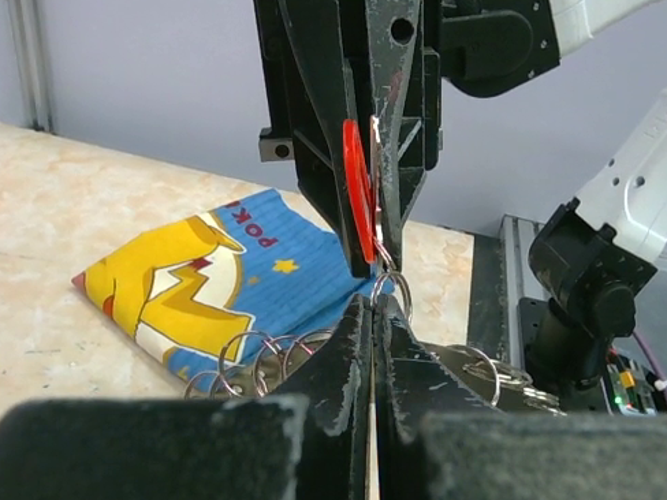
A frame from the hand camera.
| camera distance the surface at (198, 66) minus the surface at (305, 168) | 22 inches |
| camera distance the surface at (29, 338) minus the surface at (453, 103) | -10 inches |
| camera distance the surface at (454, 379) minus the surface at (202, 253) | -17 inches |
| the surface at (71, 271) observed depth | 21 inches |
